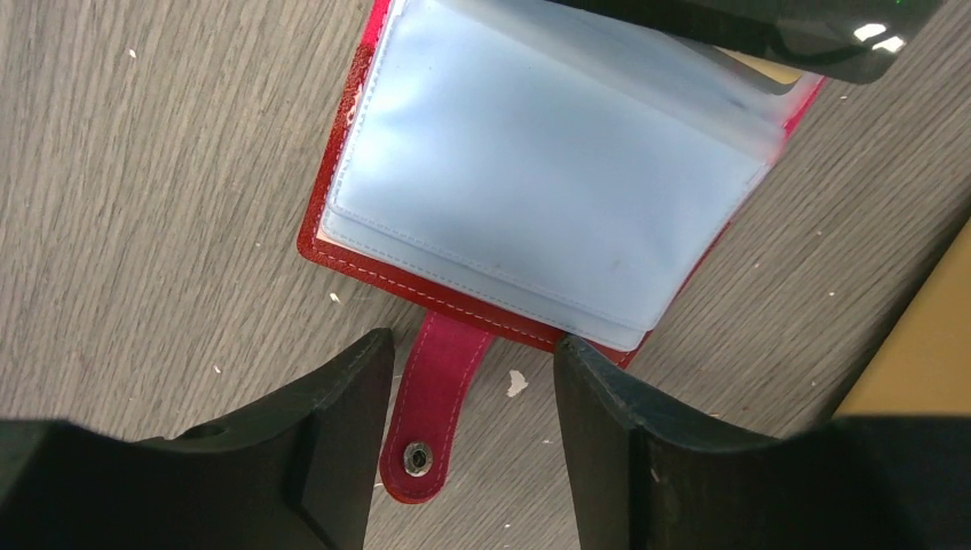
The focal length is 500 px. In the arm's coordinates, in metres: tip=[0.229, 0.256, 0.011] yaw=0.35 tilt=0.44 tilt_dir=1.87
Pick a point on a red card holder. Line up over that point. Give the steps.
Red card holder: pixel (466, 320)
Going straight down, the gripper lands at: (469, 341)
Offset right in the picture ≈ 0.000 m
Offset up in the picture ≈ 0.012 m
Picture right, in the arm's axes = (cos(yaw), sin(yaw)) = (cos(0.35), sin(0.35)) = (0.939, 0.343)
Picture up, in the arm's axes = (-sin(yaw), cos(yaw)) = (-0.343, 0.939)
Move = offset right · picture right + offset up · picture up = 0.000 · (0.939, 0.343) + 0.012 · (-0.343, 0.939) = (-0.004, 0.011) m
Goal = tip + move = (0.229, 0.256) + (-0.004, 0.011) = (0.225, 0.267) m
Distance to move = √((-0.004)² + 0.011²) = 0.012 m
Already lined up (within 0.02 m)? 0.012 < 0.02, so yes
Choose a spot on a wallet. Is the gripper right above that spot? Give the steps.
Wallet: pixel (554, 146)
Going straight down, the gripper lands at: (469, 341)
Offset right in the picture ≈ 0.021 m
Offset up in the picture ≈ 0.060 m
Picture right, in the arm's axes = (cos(yaw), sin(yaw)) = (cos(0.35), sin(0.35)) = (0.939, 0.343)
Picture up, in the arm's axes = (-sin(yaw), cos(yaw)) = (-0.343, 0.939)
Move = offset right · picture right + offset up · picture up = 0.021 · (0.939, 0.343) + 0.060 · (-0.343, 0.939) = (-0.001, 0.064) m
Goal = tip + move = (0.229, 0.256) + (-0.001, 0.064) = (0.228, 0.320) m
Distance to move = √((-0.001)² + 0.064²) = 0.064 m
Lined up (within 0.02 m)? 0.064 ≥ 0.02, so no
